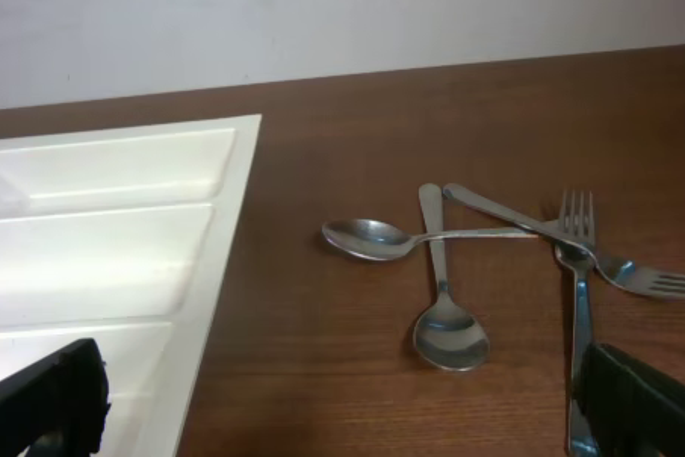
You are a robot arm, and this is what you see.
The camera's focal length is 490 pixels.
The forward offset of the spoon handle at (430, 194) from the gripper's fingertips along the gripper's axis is 285 millimeters.
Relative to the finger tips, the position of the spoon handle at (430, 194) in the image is higher.
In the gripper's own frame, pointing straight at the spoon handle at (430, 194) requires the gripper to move down.
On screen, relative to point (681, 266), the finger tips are lower.
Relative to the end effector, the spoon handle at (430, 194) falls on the right.
